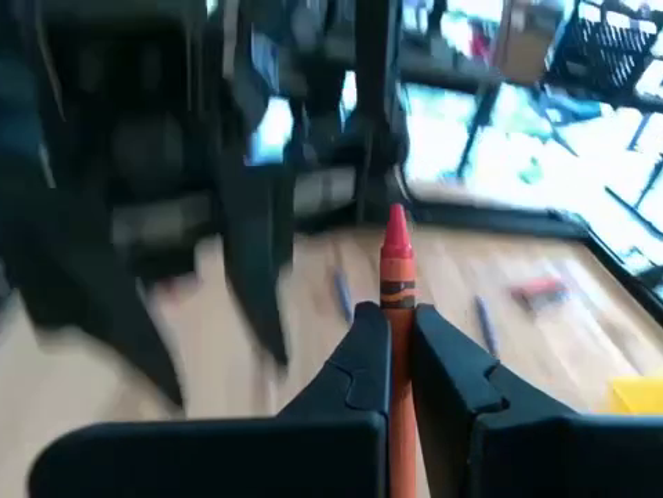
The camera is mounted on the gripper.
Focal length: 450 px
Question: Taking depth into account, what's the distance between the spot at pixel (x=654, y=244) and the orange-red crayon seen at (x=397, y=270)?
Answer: Estimated: 3212mm.

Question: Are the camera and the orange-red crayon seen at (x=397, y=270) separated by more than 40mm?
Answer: Yes.

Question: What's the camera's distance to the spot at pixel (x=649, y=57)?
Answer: Looks like 2017mm.

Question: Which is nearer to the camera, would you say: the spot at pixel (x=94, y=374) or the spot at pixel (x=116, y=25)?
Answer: Looks like the spot at pixel (x=116, y=25).

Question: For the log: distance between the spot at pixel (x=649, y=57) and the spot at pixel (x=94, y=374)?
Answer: 2588mm

